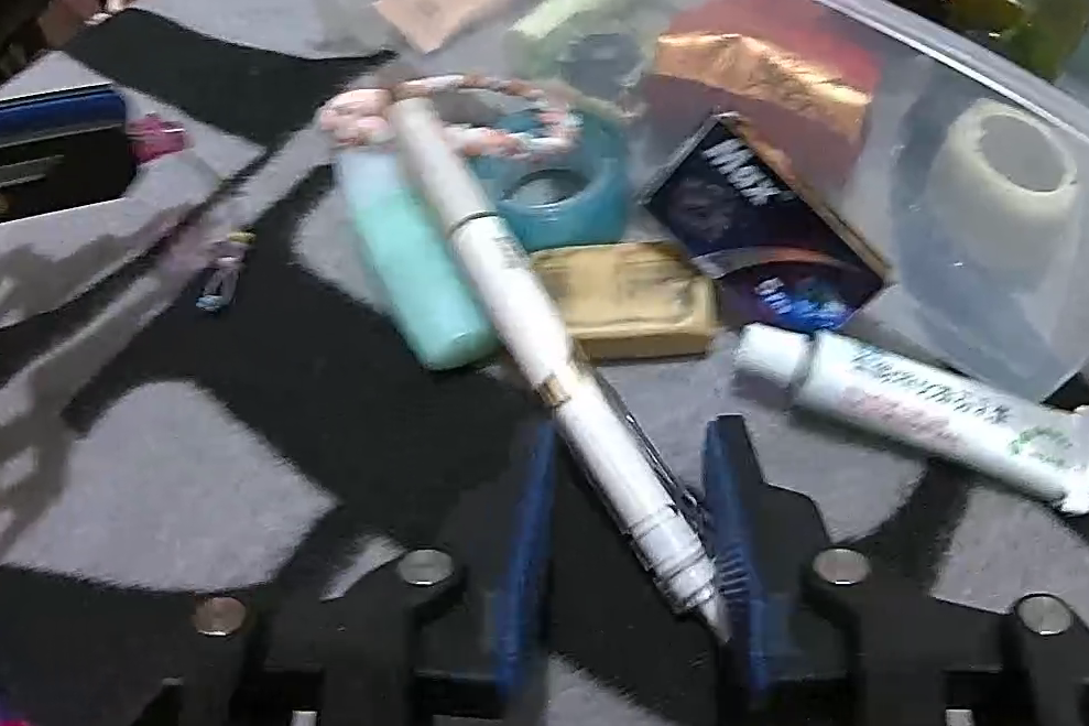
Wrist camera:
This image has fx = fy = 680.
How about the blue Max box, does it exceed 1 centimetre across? Yes
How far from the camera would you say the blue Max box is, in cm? About 13.0 centimetres
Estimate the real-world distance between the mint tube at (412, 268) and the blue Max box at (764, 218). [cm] About 7.3 centimetres
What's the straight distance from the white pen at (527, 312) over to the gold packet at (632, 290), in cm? About 2.5 centimetres
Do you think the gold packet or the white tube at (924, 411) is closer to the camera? The white tube
